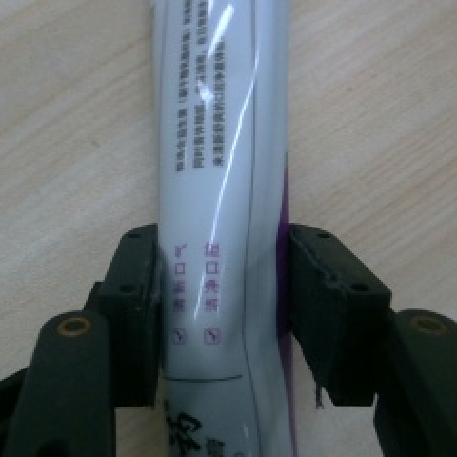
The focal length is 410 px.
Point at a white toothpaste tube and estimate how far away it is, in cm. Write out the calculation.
Location: (218, 37)
Endpoints: (159, 229), (287, 227)
Size in pixels = √((287 - 159)² + (229 - 227)²) = 128 px
Physical size ≈ 2.7 cm
Depth = focal length · physical size / size in pixels = 410 · 2.7 / 128 = 8.6 cm
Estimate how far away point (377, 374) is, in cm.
6.9
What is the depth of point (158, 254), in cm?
8.6
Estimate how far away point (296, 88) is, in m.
0.119
